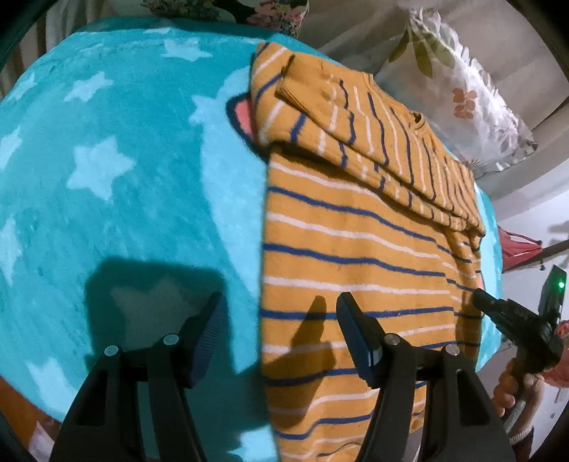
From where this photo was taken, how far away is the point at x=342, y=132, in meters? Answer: 0.174 m
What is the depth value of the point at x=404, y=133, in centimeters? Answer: 21.0 cm
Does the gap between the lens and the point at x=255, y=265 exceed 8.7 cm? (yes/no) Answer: yes
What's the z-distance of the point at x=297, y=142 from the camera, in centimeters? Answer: 14.4 cm
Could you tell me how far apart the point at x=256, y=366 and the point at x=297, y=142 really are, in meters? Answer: 0.151 m
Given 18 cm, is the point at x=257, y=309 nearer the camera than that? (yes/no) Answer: yes
